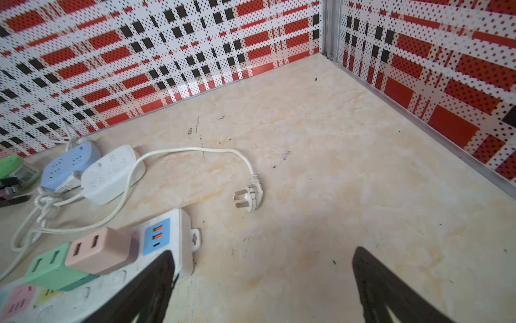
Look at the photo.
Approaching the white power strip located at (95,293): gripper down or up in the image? Down
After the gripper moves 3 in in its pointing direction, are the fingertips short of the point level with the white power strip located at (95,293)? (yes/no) No
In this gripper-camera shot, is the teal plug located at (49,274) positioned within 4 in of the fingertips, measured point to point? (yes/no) No
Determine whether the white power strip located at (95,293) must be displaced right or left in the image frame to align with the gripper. Right
